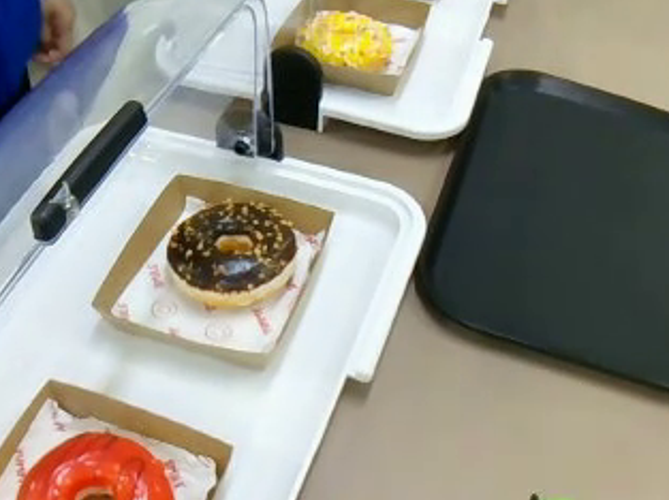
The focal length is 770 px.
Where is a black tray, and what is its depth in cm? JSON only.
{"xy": [584, 225], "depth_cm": 60.6}
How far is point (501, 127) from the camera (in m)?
0.68
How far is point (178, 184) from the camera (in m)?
0.59
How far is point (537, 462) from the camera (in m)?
0.47
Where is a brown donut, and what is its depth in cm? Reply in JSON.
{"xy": [234, 251], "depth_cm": 55.0}
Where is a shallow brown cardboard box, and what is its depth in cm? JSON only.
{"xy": [75, 400], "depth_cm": 47.8}
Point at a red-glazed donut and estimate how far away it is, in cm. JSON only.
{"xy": [95, 464], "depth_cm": 43.3}
